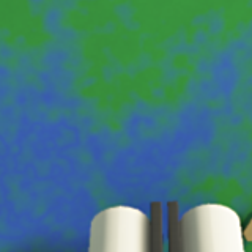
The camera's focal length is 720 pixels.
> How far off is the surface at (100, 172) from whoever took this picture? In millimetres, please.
Around 137 mm.
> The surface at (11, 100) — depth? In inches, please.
Around 5.2 in.
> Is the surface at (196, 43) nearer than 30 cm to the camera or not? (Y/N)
Y.
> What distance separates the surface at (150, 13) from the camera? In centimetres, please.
Around 13.1 cm.
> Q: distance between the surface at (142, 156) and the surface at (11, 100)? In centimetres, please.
Around 2.7 cm.
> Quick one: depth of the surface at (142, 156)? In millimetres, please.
Around 138 mm.
